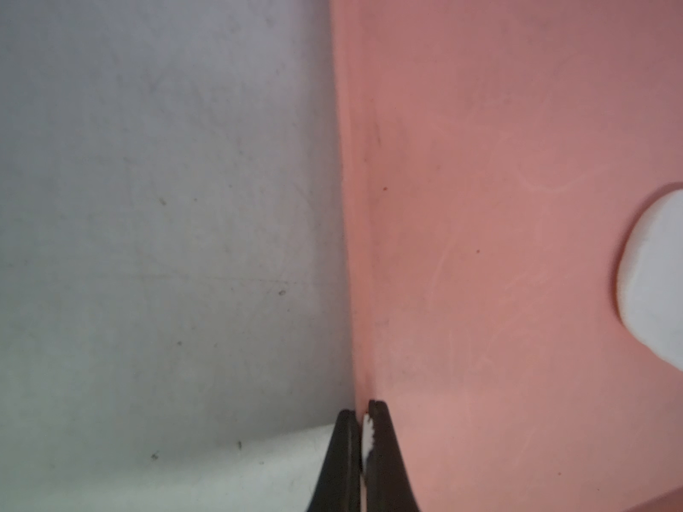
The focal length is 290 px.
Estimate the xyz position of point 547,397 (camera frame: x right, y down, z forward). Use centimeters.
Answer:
(8.7, 5.6, 12.1)

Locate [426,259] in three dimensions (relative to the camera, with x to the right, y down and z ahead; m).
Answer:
(0.028, 0.001, 0.094)

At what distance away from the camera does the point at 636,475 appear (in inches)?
5.82

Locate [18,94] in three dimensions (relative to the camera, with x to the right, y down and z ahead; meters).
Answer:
(-0.070, -0.033, 0.062)

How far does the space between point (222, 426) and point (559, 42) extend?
0.505 feet

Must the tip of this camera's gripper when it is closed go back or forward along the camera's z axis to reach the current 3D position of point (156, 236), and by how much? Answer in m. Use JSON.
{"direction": "back", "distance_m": 0.021}

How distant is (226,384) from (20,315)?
52 millimetres

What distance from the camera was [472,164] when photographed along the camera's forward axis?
9.0 centimetres

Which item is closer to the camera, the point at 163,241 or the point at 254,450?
the point at 163,241

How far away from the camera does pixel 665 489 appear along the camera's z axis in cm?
15.4

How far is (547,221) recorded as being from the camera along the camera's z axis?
10.2 cm

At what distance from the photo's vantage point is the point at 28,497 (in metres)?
0.080

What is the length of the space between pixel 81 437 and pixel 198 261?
0.057m

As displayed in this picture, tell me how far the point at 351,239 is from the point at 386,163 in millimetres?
23

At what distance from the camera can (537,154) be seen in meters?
0.095

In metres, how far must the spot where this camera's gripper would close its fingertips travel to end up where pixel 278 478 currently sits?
0.031

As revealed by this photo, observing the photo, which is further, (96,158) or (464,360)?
(464,360)

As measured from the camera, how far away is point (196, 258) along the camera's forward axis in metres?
0.077

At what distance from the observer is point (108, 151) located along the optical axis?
0.222ft

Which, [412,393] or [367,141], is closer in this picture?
[367,141]

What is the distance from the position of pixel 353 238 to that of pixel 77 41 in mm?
77

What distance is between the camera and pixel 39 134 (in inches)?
2.54

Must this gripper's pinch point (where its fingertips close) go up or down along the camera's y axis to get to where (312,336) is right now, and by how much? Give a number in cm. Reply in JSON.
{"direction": "up", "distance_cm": 2.7}

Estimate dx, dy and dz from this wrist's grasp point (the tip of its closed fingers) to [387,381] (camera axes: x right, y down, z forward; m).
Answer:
(0.016, -0.009, 0.004)

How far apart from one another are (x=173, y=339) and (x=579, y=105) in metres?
0.145
